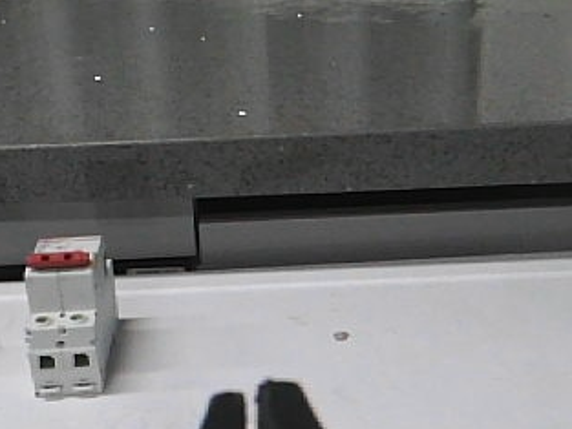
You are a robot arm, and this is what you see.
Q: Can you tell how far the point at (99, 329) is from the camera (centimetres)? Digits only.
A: 46.4
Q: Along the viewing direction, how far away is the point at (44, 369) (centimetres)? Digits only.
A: 45.8
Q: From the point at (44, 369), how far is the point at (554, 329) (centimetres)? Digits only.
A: 28.2
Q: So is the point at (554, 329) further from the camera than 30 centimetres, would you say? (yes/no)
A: Yes.
